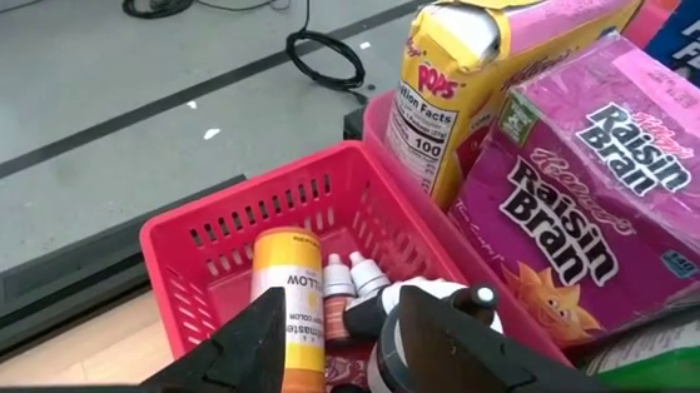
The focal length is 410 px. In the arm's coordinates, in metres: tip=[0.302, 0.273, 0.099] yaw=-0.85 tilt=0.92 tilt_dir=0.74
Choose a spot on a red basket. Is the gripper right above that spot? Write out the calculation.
Red basket: pixel (212, 238)
Going straight down, the gripper lands at: (330, 367)
Gap right in the picture ≈ -0.057 m
Gap up in the picture ≈ 0.061 m
Picture right, in the arm's axes = (cos(yaw), sin(yaw)) = (cos(-0.85), sin(-0.85)) = (0.660, -0.751)
Picture up, in the arm's axes = (-sin(yaw), cos(yaw)) = (0.751, 0.660)
Move = gap right * picture right + gap up * picture up = -0.057 * (0.660, -0.751) + 0.061 * (0.751, 0.660) = (0.008, 0.083) m
Target = tip + move = (0.302, 0.273) + (0.008, 0.083) = (0.310, 0.356) m
Length of the move = sqrt(0.008^2 + 0.083^2) = 0.083 m
Lined up (within 0.02 m)? 0.083 >= 0.02, so no
